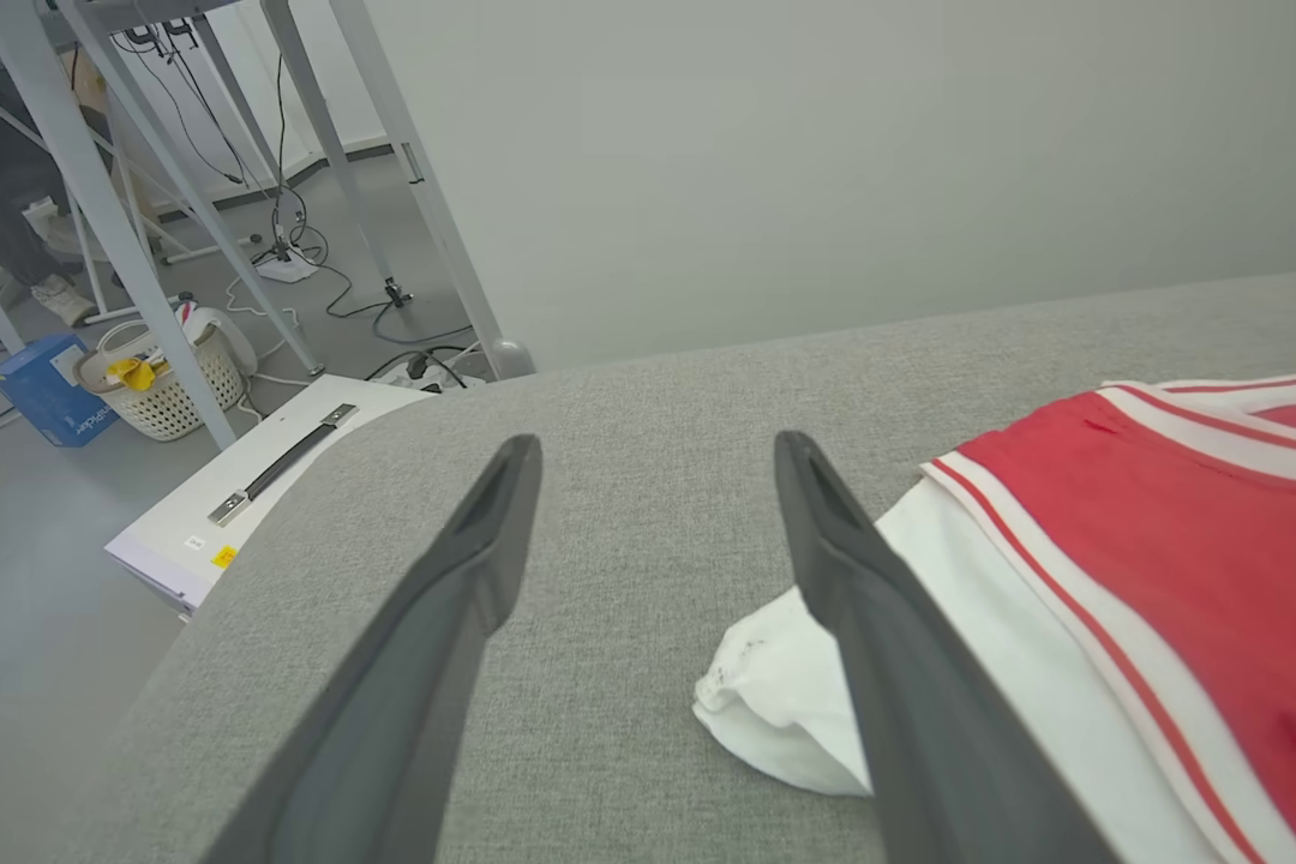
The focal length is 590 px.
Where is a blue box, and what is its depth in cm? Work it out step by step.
Pixel: (49, 391)
Opposite edges: (26, 347), (94, 437)
Apparent span = √((94 − 26)² + (437 − 347)²) = 113 px
True span ≈ 19.0 cm
Distance = focal length × true span / apparent span = 590 × 19.0 / 113 = 99.2 cm
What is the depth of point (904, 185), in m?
0.476
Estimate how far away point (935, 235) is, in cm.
50.0
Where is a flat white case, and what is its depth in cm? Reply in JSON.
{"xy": [264, 480], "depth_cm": 60.7}
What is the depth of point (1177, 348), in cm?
25.1
